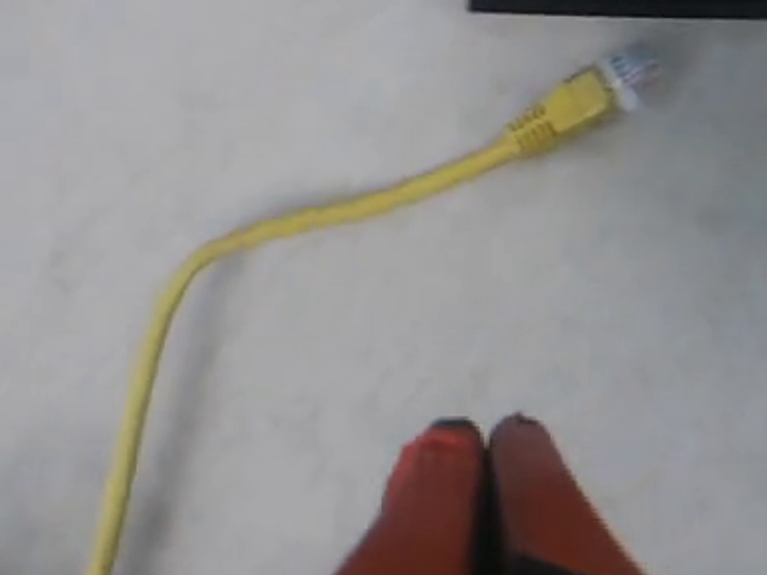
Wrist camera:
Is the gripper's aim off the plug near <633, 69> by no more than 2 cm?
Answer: nope
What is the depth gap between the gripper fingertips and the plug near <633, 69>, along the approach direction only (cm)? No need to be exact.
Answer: 13 cm ahead.
